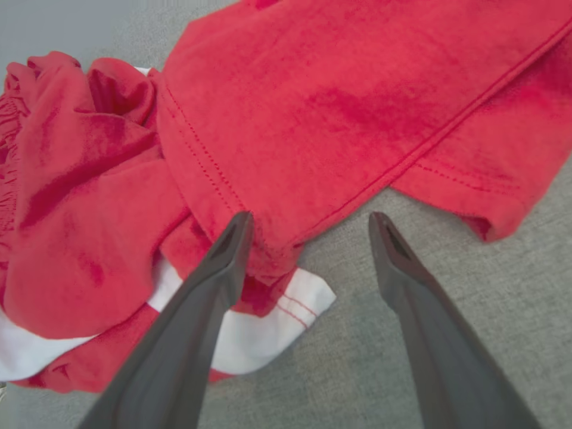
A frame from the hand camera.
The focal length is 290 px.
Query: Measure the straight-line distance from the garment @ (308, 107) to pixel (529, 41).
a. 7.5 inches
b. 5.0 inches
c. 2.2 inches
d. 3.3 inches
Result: d. 3.3 inches
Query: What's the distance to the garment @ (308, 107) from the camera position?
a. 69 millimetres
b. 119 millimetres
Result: b. 119 millimetres
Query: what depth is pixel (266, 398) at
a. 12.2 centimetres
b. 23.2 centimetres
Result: a. 12.2 centimetres
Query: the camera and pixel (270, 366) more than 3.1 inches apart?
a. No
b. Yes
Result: b. Yes
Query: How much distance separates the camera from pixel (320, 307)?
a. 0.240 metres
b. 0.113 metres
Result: b. 0.113 metres
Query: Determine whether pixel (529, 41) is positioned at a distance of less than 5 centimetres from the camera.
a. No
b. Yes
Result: a. No
